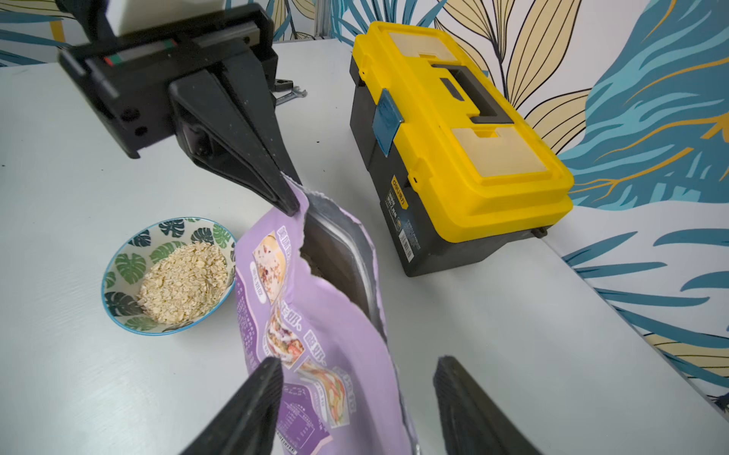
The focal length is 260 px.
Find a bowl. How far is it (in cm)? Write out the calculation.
Location: (158, 239)
Endpoints: (168, 219), (168, 334)
Size in pixels = 334 - 219 = 115 px
Actual size ~ 12.0 cm
Distance = focal length * actual size / size in pixels = 260 * 12.0 / 115 = 27.1 cm
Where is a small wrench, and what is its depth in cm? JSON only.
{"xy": [297, 93], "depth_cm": 55.4}
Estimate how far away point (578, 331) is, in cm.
39.1
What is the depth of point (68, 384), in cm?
24.3
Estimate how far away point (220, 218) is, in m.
0.366
